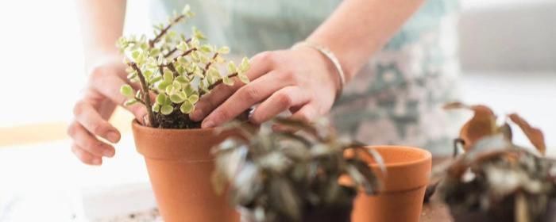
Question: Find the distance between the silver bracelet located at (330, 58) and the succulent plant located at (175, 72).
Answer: Around 8.8in, point to point.

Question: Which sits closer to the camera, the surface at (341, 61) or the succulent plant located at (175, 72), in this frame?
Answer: The succulent plant located at (175, 72), by the look of it.

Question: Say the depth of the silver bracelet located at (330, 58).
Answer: Around 42.9in.

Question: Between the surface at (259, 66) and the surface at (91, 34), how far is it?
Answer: Roughly 11.8in in a straight line.

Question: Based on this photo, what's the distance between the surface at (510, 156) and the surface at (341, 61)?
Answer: They're about 14.8in apart.

